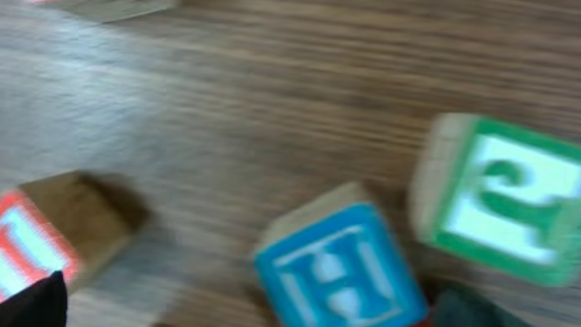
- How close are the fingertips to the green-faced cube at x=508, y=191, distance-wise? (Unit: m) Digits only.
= 0.060
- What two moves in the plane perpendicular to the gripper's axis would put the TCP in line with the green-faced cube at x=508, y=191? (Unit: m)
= right 0.055 / up 0.021
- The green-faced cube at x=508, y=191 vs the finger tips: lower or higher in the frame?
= higher
